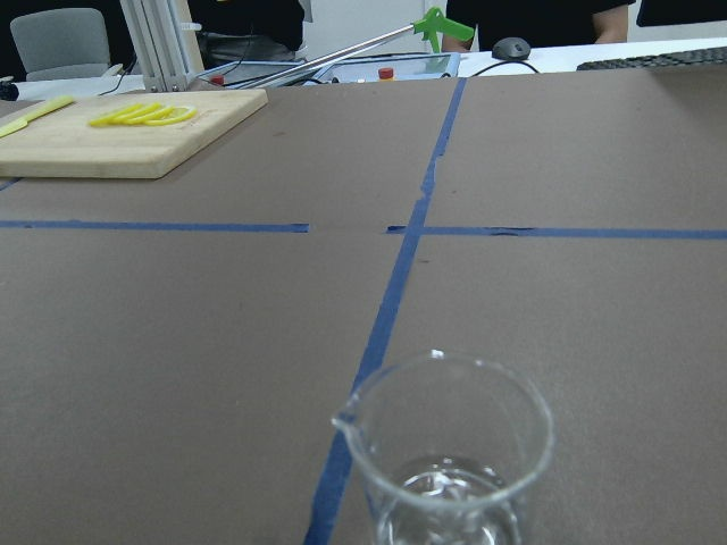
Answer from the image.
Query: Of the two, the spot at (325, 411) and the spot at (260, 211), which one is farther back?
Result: the spot at (260, 211)
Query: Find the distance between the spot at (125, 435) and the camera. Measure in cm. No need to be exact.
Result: 22 cm
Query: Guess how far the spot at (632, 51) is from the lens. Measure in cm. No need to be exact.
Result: 112 cm
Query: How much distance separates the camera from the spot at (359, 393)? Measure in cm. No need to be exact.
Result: 22 cm
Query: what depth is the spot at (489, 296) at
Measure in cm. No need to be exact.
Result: 27 cm
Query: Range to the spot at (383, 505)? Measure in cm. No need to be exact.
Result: 17 cm
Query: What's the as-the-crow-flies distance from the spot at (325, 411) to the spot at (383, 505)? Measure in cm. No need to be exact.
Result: 5 cm
